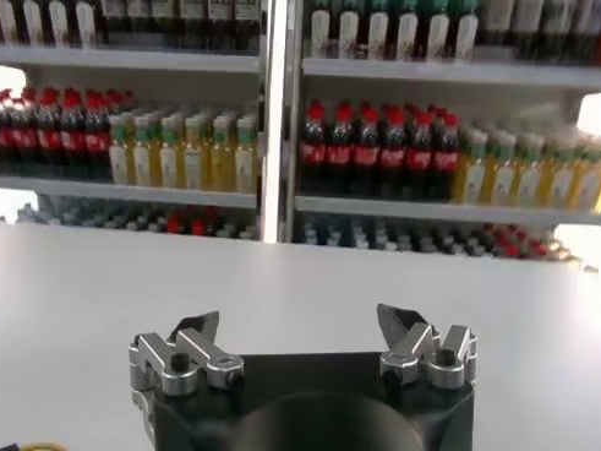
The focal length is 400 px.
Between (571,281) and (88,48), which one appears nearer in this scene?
(571,281)

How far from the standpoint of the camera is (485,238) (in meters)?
1.26

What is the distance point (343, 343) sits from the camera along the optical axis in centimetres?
37.7

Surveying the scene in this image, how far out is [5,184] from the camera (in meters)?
1.16

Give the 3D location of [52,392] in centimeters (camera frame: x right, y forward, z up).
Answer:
(-18.7, 29.4, -12.6)

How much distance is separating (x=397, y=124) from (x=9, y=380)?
99.1 centimetres

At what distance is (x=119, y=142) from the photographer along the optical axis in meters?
1.12

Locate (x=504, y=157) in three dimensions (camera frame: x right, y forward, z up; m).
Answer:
(0.533, 1.058, 0.177)

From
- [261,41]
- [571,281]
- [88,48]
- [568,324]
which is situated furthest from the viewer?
[88,48]

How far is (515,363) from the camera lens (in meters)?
0.36

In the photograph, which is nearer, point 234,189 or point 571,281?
point 571,281

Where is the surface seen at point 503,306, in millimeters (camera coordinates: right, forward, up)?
(229, 455, -92)

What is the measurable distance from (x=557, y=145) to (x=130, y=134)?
3.792 ft

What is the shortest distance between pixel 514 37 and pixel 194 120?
0.86 meters

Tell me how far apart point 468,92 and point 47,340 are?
4.487ft

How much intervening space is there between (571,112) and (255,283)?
53.85 inches

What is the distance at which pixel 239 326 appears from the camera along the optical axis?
39.1 cm

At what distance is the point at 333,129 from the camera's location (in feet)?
3.58

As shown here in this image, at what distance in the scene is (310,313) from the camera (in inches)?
16.56

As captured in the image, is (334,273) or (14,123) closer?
(334,273)

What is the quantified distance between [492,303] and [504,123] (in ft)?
3.29

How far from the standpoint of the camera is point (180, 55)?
1030 millimetres

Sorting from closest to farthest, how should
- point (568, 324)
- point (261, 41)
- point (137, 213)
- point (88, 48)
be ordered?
1. point (568, 324)
2. point (261, 41)
3. point (88, 48)
4. point (137, 213)
